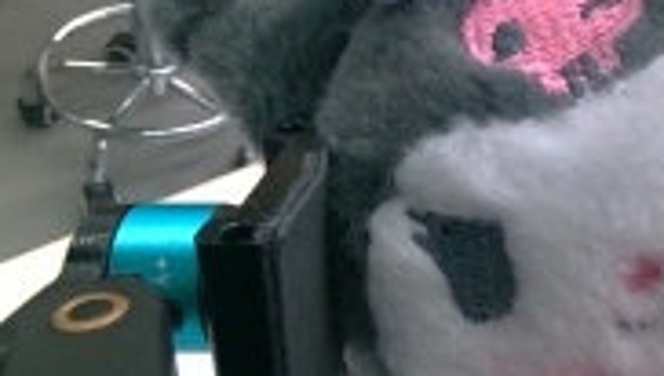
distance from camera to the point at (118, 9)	136.9 cm.
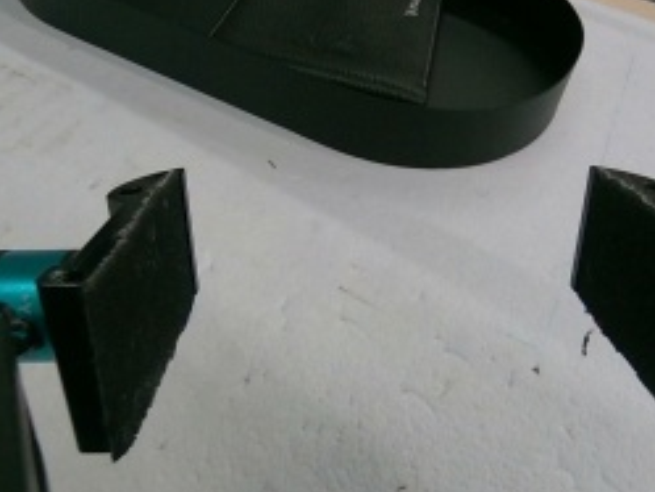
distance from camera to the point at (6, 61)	24.8 cm.
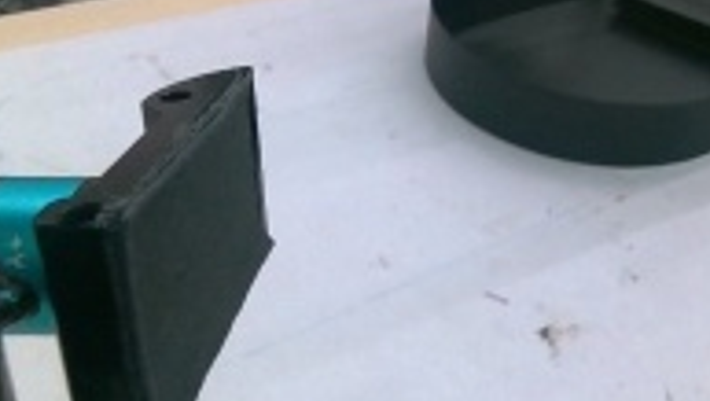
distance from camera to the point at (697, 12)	37.5 cm.
